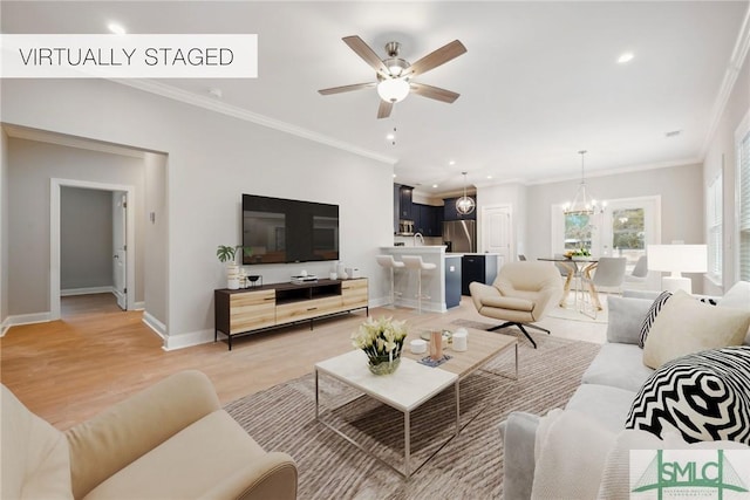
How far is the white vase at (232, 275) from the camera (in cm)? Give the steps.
Endpoints: (233, 261), (233, 289)
Physical size ≈ 32.5 cm
Size in the image = 289 − 261 = 28 px
Focal length ≈ 300 px
Depth = focal length × physical size ÷ size in the image = 300 × 32.5 ÷ 28 = 348.2 cm
